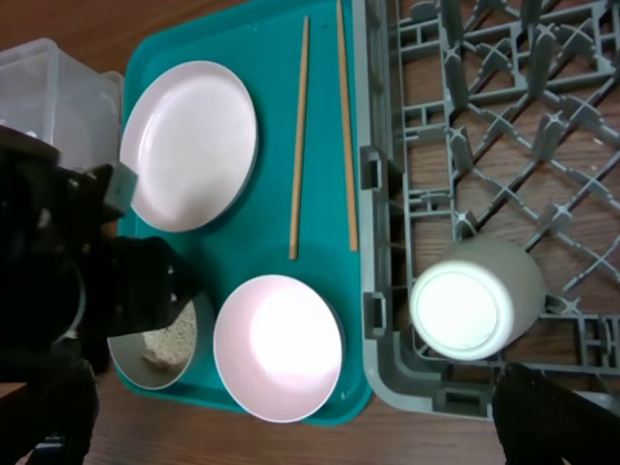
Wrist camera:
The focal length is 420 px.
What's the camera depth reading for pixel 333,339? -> 355 millimeters
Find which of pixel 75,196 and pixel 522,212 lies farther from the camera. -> pixel 522,212
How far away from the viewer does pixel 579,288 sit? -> 299 millimeters
